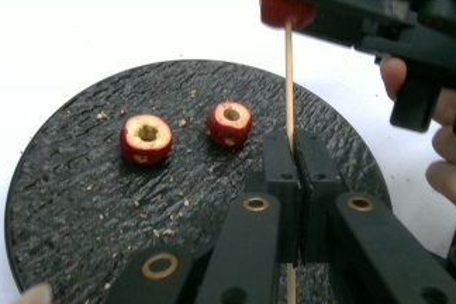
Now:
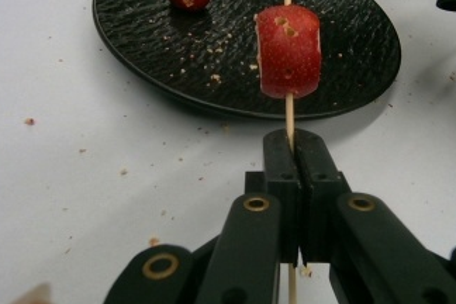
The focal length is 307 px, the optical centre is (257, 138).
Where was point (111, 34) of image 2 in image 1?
[22, 231]
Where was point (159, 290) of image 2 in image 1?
on the gripper
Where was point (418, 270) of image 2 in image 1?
on the gripper
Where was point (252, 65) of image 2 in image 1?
hidden
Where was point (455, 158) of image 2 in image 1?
out of view
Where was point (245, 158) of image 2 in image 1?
out of view
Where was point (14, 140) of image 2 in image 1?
out of view
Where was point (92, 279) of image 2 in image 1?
out of view
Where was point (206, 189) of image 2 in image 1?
out of view
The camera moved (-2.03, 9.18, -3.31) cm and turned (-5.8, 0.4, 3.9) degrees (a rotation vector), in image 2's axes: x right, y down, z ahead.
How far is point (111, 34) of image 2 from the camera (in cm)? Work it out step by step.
In image 1: (22, 231)
Lens distortion: small
Corrected for the turn = (22, 231) rotated by (5.8, -0.4, -3.9) degrees = (31, 214)
Disparity in y = 214 − 34 = 180 px
Pixels from centre = 214 − 138 = 76 px
Depth = (focal length × move down − pixels from centre × move ahead) / disparity = (307 × 9.18 − 76 × (-3.31)) / 180 = (2818.26 − (-251.56)) / 180 = 3069.82 / 180 = 17.1 cm
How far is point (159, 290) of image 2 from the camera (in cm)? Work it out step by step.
In image 1: it moves with the camera, so can't triangulate
Depth ≈ 5.1 cm
